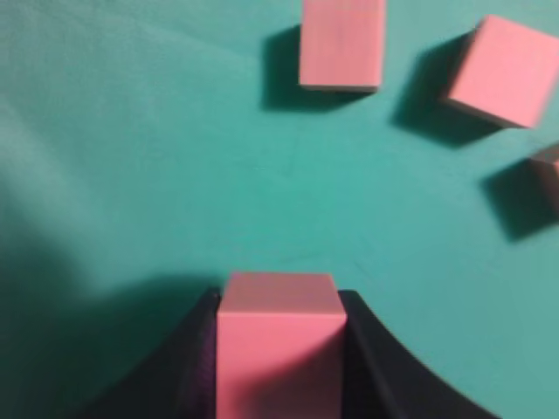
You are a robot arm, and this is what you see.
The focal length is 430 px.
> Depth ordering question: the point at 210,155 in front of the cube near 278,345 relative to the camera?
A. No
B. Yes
A.
